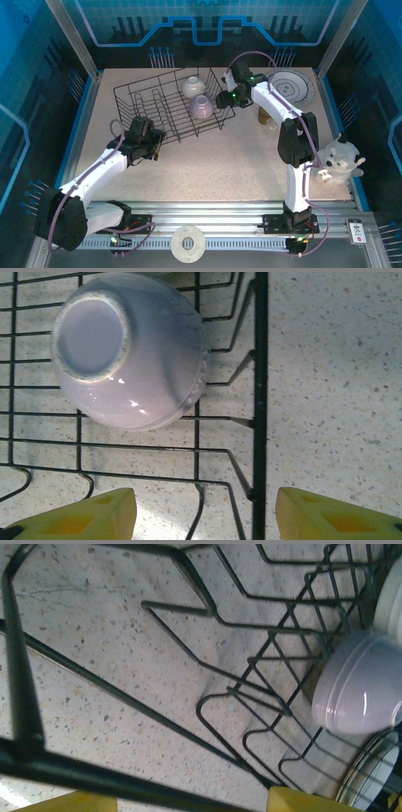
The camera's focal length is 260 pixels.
whats the distance to the lavender bowl at pixel (355,687) from the gripper fingers
I need it in millimeters. Number only.
Answer: 219
